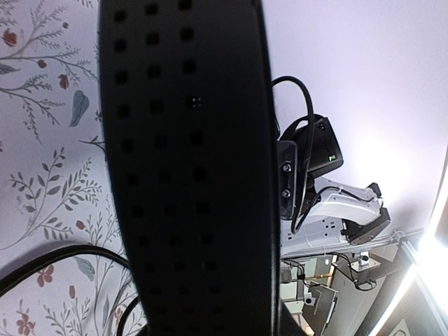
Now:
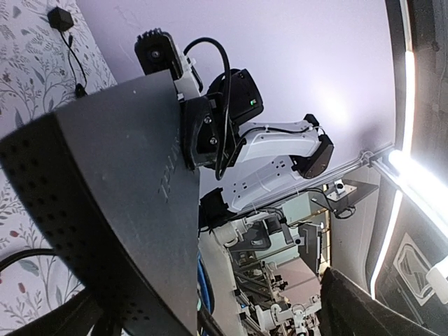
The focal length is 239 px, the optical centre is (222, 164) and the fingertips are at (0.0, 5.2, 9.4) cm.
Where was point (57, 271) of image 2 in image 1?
[111, 280]
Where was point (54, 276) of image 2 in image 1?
[108, 284]
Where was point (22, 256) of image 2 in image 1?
[81, 251]
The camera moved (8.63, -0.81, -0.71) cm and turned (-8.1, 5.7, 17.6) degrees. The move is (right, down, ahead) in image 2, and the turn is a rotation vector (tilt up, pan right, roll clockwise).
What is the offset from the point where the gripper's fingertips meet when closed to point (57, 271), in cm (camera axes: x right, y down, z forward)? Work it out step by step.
Same point in image 1: (111, 280)
Lens distortion: too large to triangulate
Depth ≈ 18.7 cm
Right of the camera ≈ -16.8 cm
Down from the camera ≈ 11.0 cm
From the fingertips = (right, down, depth) - fingertips = (-16.8, 11.0, 18.7) - (0.0, 5.2, 9.4) = (-16.8, 5.8, 9.3) cm
Between the fingers? no
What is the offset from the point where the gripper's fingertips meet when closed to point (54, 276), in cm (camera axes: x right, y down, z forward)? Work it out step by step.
Same point in image 1: (108, 284)
Lens distortion: too large to triangulate
Depth ≈ 18.0 cm
Right of the camera ≈ -16.7 cm
Down from the camera ≈ 11.2 cm
From the fingertips = (right, down, depth) - fingertips = (-16.7, 11.2, 18.0) - (0.0, 5.2, 9.4) = (-16.7, 6.0, 8.6) cm
Between the fingers? no
